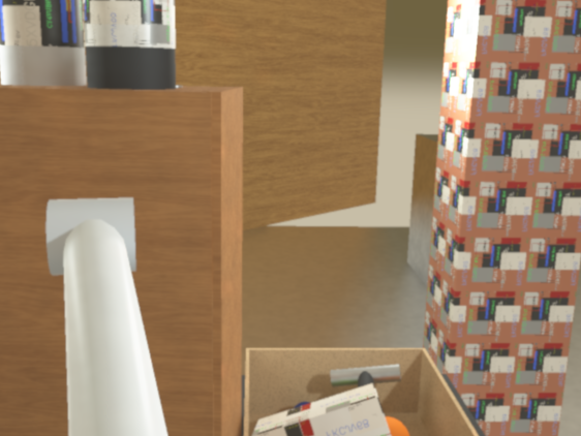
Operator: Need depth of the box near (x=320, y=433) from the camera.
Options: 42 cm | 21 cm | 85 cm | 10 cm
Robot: 85 cm
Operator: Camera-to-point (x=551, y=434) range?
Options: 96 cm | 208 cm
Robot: 208 cm
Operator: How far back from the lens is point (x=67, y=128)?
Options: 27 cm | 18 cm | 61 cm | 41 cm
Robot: 61 cm
